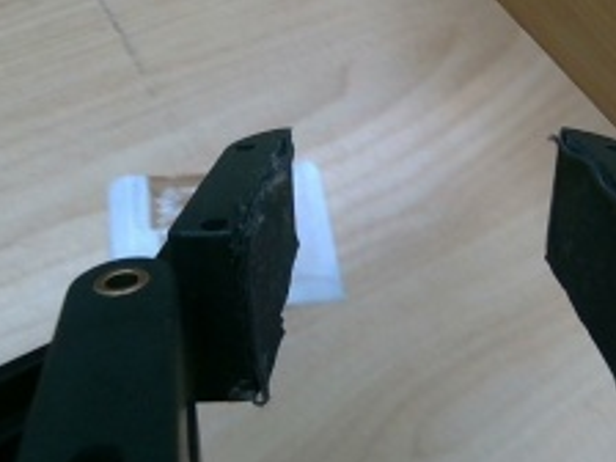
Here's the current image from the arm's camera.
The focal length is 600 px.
Need the farther of pixel 56,191 and pixel 397,400 from the camera. -> pixel 56,191
What depth would a depth sensor at the camera report for pixel 235,243? Measure in centimeters. Roughly is fine. -> roughly 8 centimetres
What is the depth value of pixel 306,257? Measure in centimeters. Roughly is fine. -> roughly 19 centimetres
Tell me the distance between the camera and pixel 314,292. Measure in centimeters. Roughly is fine. -> roughly 19 centimetres
How far do you reckon pixel 306,257 is from pixel 397,400? Measure in centimeters. Roughly is fine. -> roughly 5 centimetres
Which is the closer of the two, pixel 455,298 or pixel 207,295? -> pixel 207,295
Estimate the true distance between pixel 314,292 and pixel 235,243. Measure in centimeters. Roughly is fine. -> roughly 11 centimetres
Judging from the image, how far is pixel 207,295 from pixel 455,298? Measure in centimeters. Roughly is fine. -> roughly 12 centimetres
